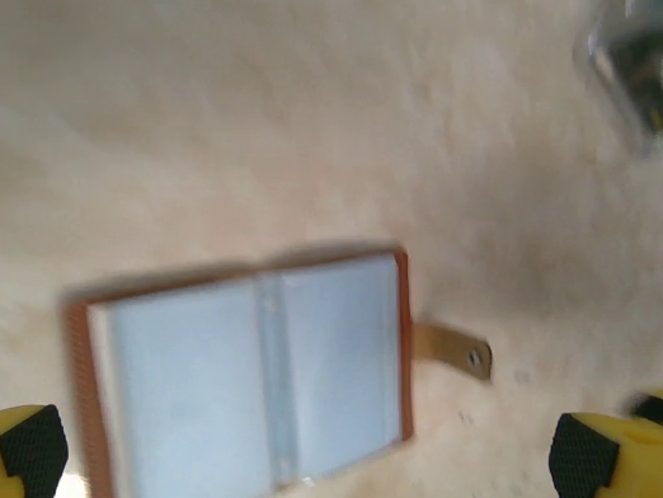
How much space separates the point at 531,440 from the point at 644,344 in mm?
143

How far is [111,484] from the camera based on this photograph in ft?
0.59

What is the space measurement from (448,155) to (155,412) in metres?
0.19

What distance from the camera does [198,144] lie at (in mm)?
196

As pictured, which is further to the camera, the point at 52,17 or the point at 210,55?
the point at 210,55

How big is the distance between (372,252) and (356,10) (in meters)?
0.11

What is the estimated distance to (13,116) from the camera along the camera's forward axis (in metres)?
0.16

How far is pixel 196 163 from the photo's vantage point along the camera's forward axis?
7.74 inches

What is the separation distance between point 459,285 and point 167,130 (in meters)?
0.18

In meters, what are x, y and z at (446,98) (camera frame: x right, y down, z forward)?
(0.060, -0.079, 0.267)

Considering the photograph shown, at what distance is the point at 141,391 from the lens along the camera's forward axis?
0.18 meters

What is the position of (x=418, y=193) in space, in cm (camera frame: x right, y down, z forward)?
(4.5, -2.9, 26.1)

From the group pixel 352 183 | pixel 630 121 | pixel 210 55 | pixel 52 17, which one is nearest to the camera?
pixel 52 17

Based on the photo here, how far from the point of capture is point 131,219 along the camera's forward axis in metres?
0.18

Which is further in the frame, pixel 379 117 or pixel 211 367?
pixel 379 117

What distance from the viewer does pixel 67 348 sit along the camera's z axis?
175mm

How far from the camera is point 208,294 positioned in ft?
0.64

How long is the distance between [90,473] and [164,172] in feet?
0.38

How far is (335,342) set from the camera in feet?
0.75

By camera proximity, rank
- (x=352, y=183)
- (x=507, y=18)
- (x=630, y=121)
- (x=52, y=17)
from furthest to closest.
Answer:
(x=630, y=121) > (x=507, y=18) > (x=352, y=183) > (x=52, y=17)

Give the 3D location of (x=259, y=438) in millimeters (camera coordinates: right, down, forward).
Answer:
(-30, 80, 209)

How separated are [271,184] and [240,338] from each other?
0.07 m
